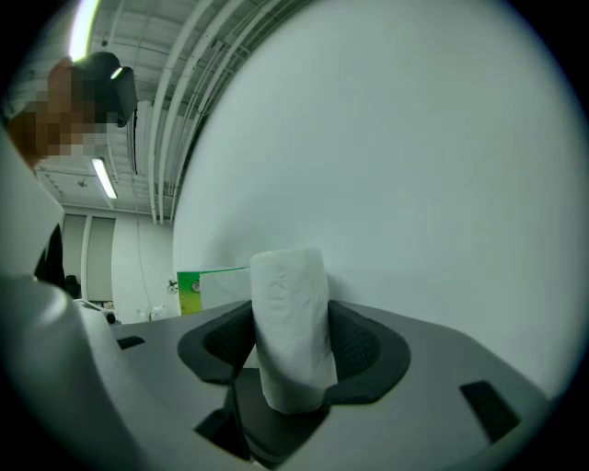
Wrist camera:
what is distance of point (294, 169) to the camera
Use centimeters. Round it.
Somewhere near 14 cm.
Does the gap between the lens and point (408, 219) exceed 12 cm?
No
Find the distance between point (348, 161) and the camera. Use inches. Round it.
4 in.
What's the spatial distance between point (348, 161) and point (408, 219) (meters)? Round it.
Estimated: 0.06 m.
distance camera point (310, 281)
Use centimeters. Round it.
I'd estimate 8 cm.
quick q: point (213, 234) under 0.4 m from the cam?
Yes
